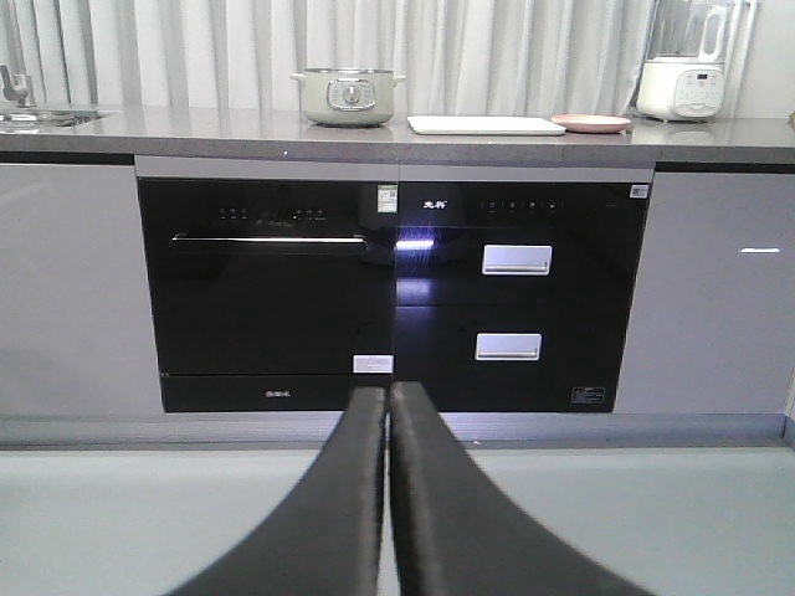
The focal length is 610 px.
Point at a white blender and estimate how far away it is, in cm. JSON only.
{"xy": [683, 77], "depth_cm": 174.3}
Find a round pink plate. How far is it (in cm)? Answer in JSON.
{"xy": [578, 123], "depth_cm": 155.0}
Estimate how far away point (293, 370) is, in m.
1.57
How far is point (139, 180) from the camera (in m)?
1.38
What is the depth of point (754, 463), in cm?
161.9
